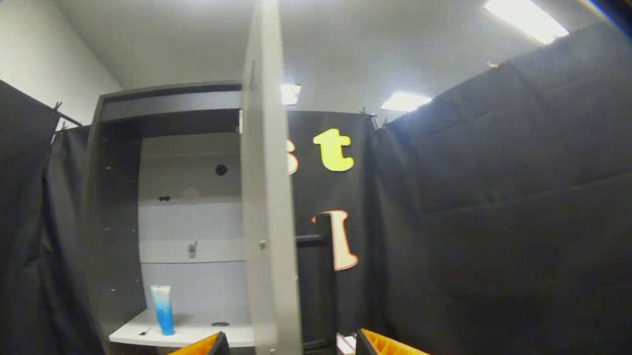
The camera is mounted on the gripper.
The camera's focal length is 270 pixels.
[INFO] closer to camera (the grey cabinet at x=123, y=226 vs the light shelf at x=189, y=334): the light shelf
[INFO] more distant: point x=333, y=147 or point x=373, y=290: point x=333, y=147
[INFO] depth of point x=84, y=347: 59.6 centimetres
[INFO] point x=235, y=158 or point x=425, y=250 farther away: point x=425, y=250
